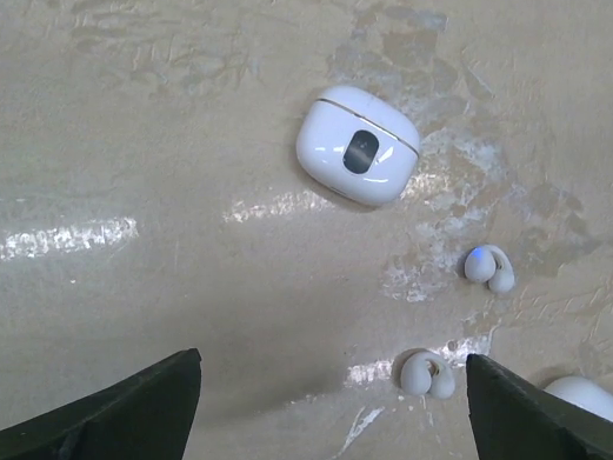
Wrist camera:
measured fingertip distance to the earbud located at (486, 264): 0.11 m.
the white charging case located at (358, 146) side-to-side offset: Right by 0.01 m.
gripper advance to level with the white charging case located at (358, 146): 0.09 m.
